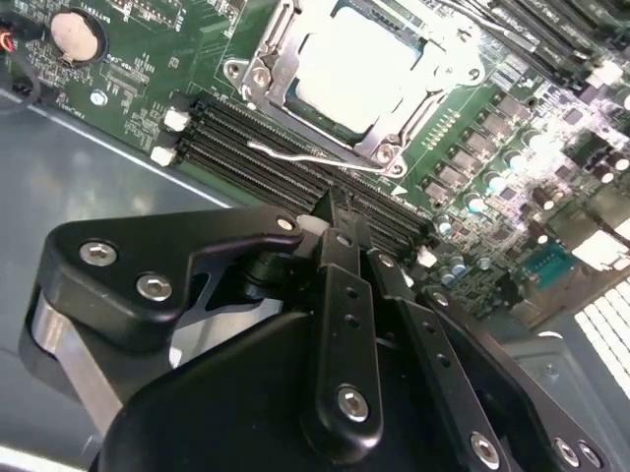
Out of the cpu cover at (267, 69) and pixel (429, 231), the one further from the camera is pixel (429, 231).
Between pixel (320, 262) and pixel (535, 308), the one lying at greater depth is pixel (535, 308).
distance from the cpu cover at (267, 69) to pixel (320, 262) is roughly 4.3 inches
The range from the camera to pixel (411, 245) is 8.7 inches.
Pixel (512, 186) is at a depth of 8.1 inches.
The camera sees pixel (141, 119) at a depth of 7.7 inches.
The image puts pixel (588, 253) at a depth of 7.6 inches.
